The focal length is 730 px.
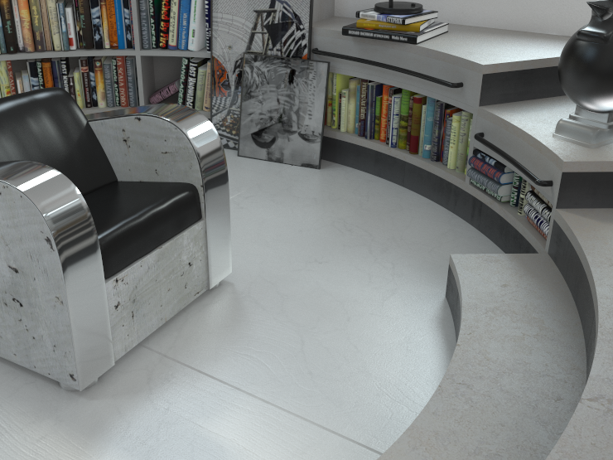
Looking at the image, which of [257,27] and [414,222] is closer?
[414,222]

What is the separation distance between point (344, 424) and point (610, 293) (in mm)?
817

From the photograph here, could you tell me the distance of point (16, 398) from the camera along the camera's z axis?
2131 millimetres

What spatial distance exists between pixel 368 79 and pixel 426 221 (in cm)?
83

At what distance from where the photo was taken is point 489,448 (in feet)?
5.74

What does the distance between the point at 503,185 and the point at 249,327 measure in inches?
48.0

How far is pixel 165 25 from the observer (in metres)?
4.00

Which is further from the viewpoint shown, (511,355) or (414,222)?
(414,222)

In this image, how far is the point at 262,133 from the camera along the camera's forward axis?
391 cm

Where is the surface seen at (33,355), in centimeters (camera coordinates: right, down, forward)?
(-81, 37, 216)

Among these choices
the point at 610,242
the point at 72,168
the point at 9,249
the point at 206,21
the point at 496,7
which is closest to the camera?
the point at 9,249

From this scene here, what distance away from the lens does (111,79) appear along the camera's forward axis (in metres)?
4.15

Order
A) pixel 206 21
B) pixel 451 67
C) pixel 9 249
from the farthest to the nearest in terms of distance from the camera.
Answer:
pixel 206 21 → pixel 451 67 → pixel 9 249

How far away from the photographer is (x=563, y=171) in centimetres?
251

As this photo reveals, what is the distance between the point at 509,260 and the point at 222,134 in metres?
2.01

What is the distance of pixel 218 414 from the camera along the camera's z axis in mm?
2090

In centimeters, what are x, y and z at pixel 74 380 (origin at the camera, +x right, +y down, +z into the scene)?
(-67, 44, 210)

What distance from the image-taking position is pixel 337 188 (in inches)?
142

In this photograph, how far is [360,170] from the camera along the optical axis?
3.83m

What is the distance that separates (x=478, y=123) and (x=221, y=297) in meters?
1.30

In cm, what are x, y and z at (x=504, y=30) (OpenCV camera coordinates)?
(97, -98, 366)

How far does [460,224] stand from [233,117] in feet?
4.75

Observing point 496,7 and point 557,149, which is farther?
point 496,7
